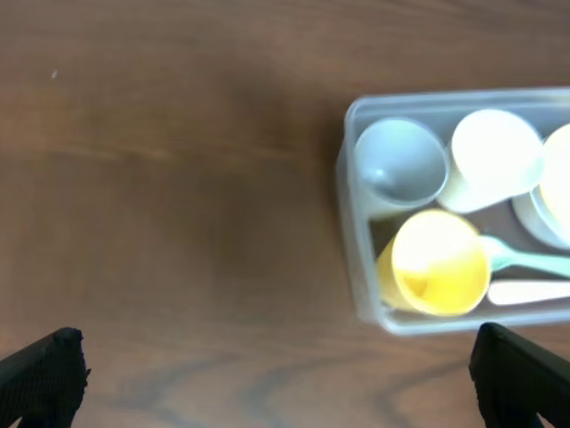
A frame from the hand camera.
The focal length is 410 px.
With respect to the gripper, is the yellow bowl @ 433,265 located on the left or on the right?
right
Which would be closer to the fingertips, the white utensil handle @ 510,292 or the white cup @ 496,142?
white cup
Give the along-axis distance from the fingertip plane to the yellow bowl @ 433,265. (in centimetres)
20.9
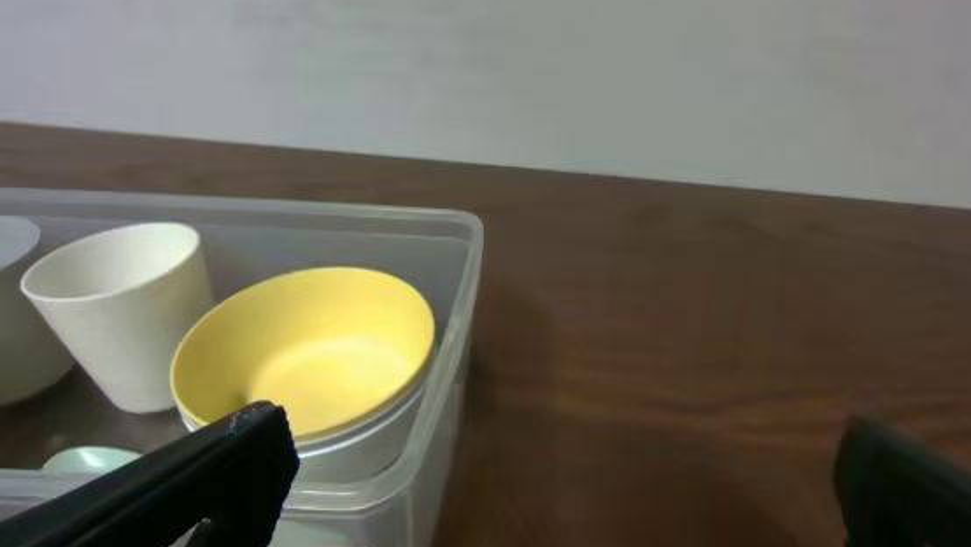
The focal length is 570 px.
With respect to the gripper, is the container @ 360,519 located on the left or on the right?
left
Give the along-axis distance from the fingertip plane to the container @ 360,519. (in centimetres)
6.2
